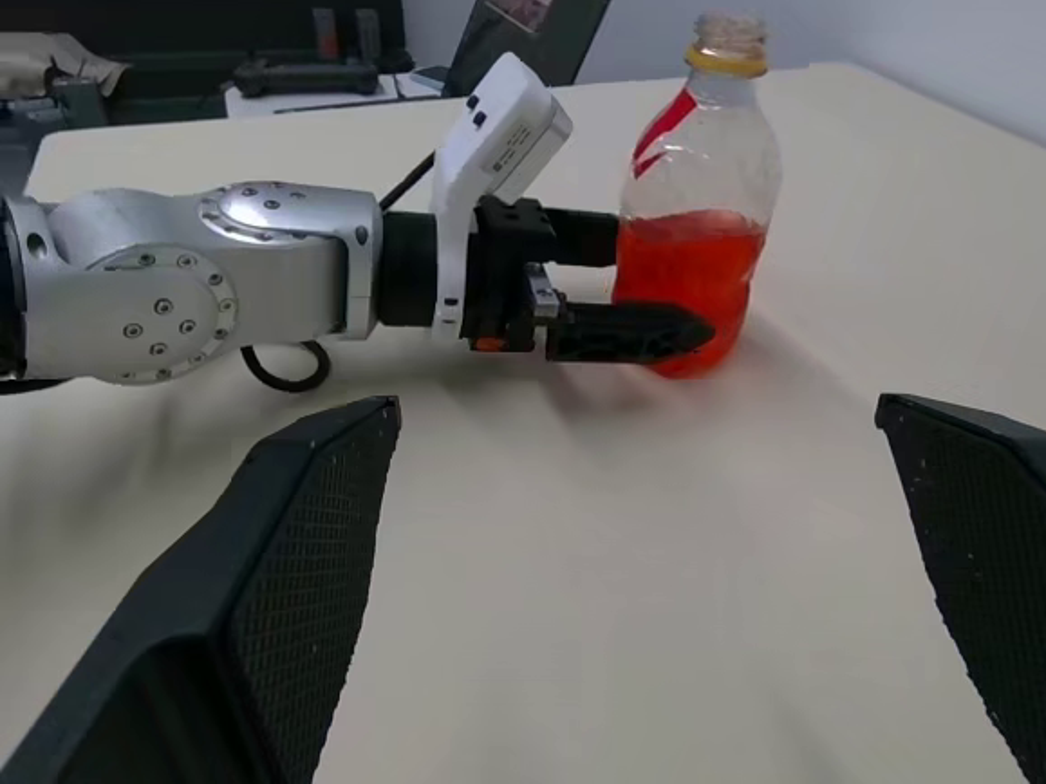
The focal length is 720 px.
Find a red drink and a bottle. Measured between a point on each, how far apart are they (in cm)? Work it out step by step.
Red drink: at (692, 261), depth ≈ 30.6 cm
Bottle: at (705, 179), depth ≈ 28.6 cm
Difference across the image ≈ 3.0 cm
Depth difference = 30.6 - 28.6 = 2.0 cm
Total distance = √(difference across the image² + depth difference²) = √(3.0² + 2.0²) = 3.6 cm
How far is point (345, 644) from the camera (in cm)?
8.1
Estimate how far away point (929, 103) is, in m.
0.735
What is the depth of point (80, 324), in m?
0.232
